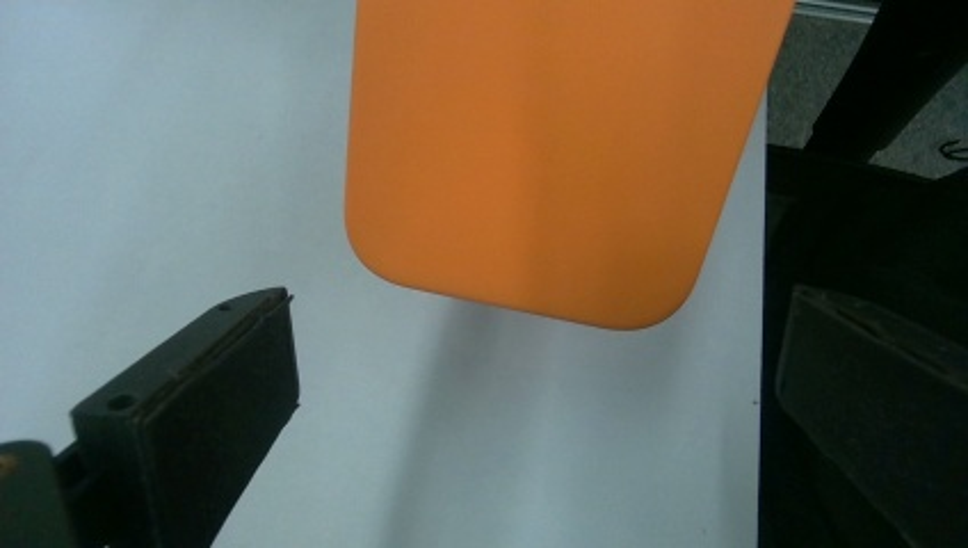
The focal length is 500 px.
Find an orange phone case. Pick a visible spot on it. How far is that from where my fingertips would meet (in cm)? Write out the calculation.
Where the fingertips would meet: pixel (526, 307), depth ≈ 11.4 cm
Orange phone case: pixel (553, 115), depth ≈ 9.2 cm
Ahead = object depth − fingertip depth = 9.2 − 11.4 = -2.2 cm
Right of the fingertips ≈ 0.3 cm
Down from the fingertips ≈ -3.7 cm
Distance = √(ahead² + right² + down²) = √((-2.2)² + 0.3² + (-3.7)²) = 4.3 cm
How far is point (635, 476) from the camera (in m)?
0.153
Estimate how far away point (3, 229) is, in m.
0.185
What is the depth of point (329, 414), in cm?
16.1
